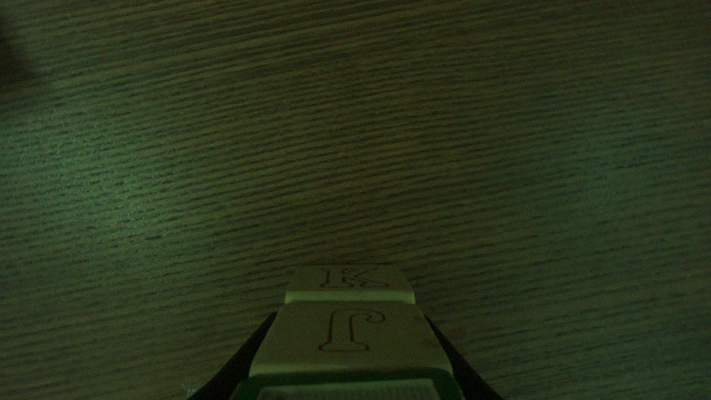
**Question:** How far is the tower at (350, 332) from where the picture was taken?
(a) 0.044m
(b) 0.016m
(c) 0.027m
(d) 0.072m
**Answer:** d

